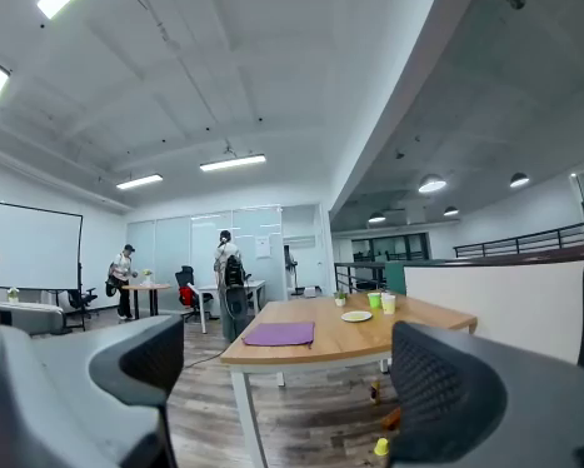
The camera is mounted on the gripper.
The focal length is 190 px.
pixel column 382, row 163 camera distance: 4.12 m
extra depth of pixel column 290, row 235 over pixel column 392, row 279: 3.90 m
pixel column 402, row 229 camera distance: 4.90 m
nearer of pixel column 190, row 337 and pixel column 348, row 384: Pixel column 348, row 384
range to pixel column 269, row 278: 4.01 m
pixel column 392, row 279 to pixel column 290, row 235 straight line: 4.01 m
